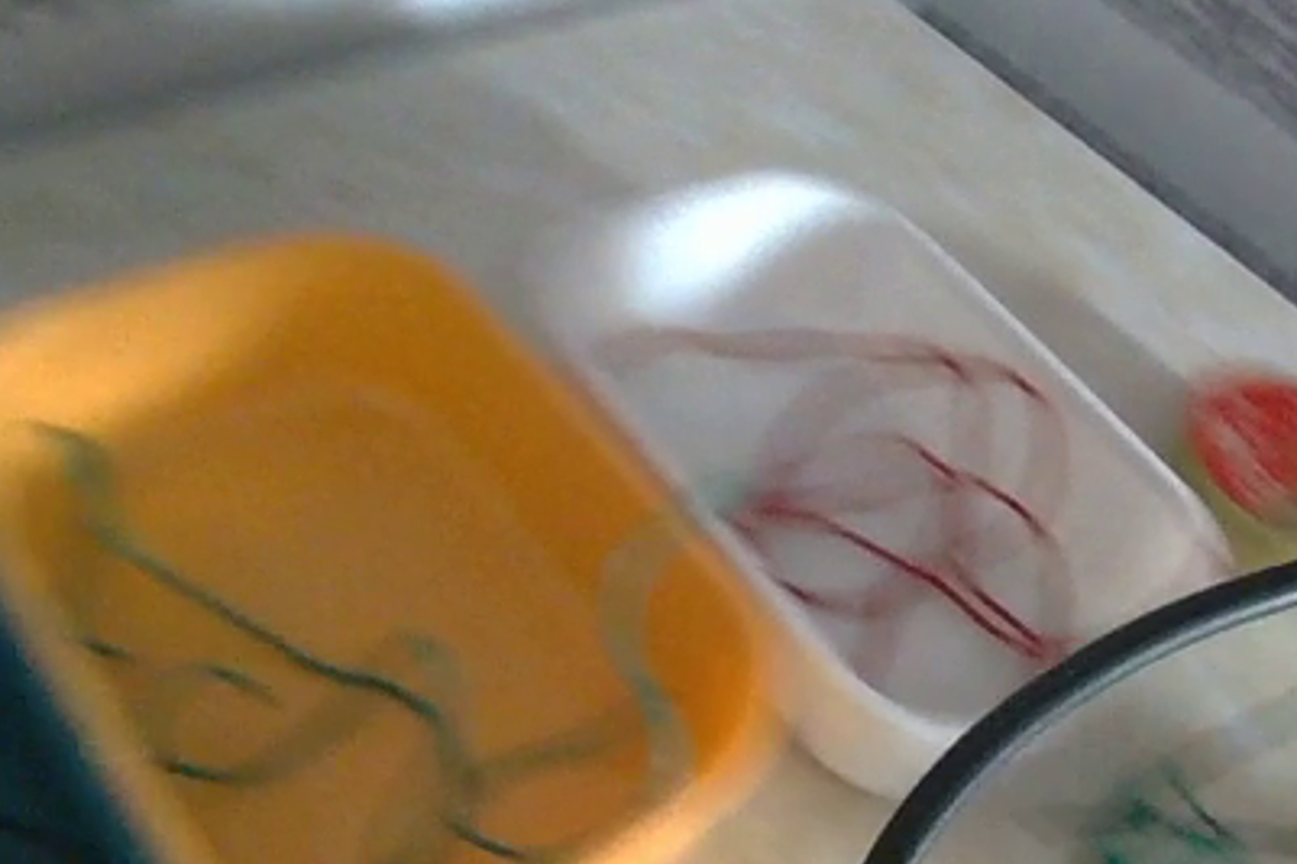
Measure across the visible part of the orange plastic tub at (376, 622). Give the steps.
Physical span ~ 16.7 cm
Edges: (96, 745), (602, 420)
Span in pixels = sqrt((602 - 96)**2 + (745 - 420)**2) = 601 px
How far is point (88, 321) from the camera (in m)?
0.388
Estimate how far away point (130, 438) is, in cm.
42.2
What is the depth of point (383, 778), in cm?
37.8
